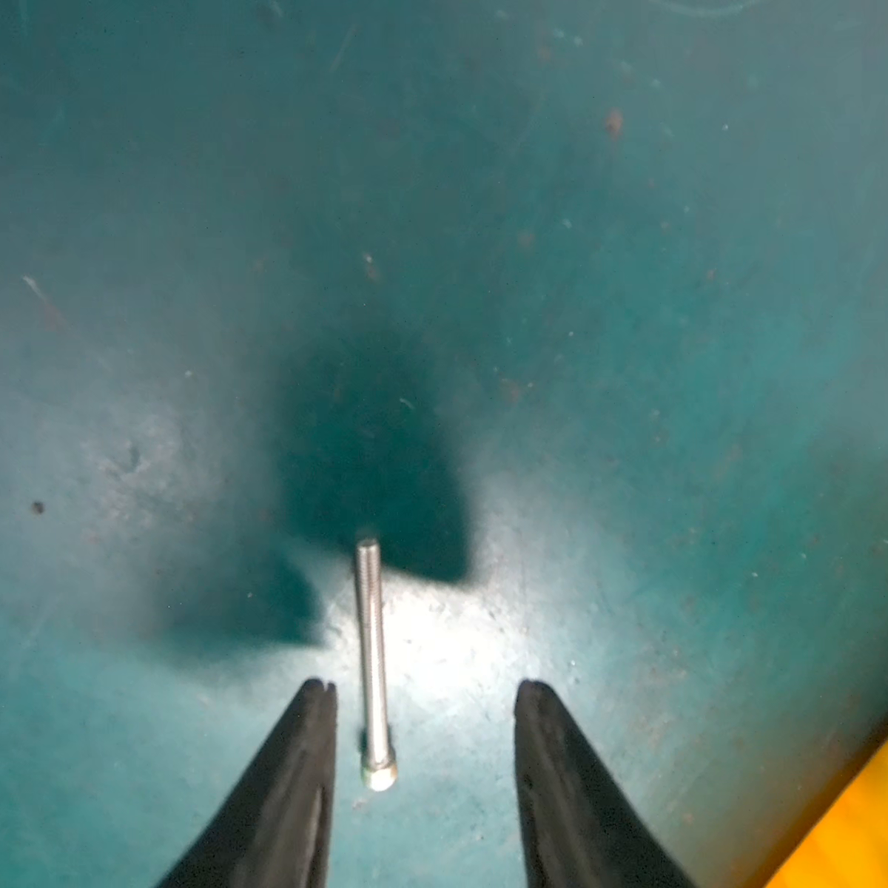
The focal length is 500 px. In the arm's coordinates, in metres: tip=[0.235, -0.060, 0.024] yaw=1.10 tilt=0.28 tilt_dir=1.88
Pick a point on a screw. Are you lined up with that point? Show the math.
Screw: at (378, 756)
Going straight down, the gripper lands at: (414, 655)
Gap right in the image ≈ -0.009 m
Gap up in the image ≈ -0.024 m
Image right, in the arm's axes = (cos(yaw), sin(yaw)) = (cos(1.10), sin(1.10)) = (0.454, 0.891)
Image up, in the arm's axes = (-sin(yaw), cos(yaw)) = (-0.891, 0.454)
Move = gap right · image right + gap up · image up = -0.009 · (0.454, 0.891) + (-0.024) · (-0.891, 0.454) = (0.017, -0.019) m
Goal = tip + move = (0.235, -0.060) + (0.017, -0.019) = (0.252, -0.079) m
Length of the move = √(0.017² + (-0.019)²) = 0.025 m
Lined up (within 0.02 m)? 0.025 ≥ 0.02, so no
